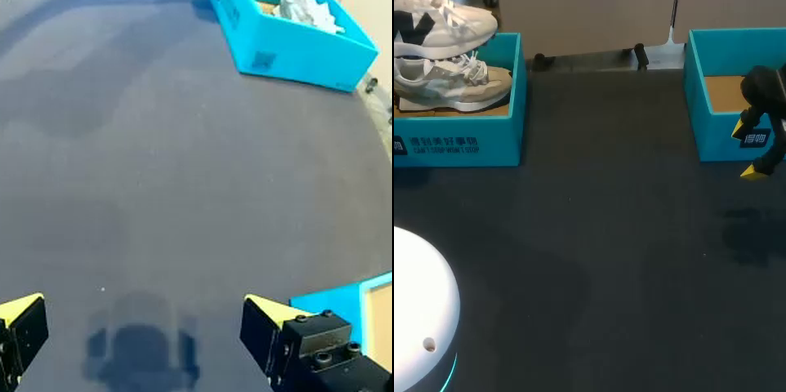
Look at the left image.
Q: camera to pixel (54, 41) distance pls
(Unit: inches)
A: Approx. 18.5 inches.
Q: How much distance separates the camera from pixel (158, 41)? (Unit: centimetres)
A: Approx. 50.4 centimetres.
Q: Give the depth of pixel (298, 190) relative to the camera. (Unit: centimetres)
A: Approx. 41.4 centimetres.
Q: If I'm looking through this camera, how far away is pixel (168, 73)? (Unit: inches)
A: Approx. 18.3 inches.
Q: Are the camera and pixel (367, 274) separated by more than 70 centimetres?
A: No.
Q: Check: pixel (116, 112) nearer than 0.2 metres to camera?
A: No.
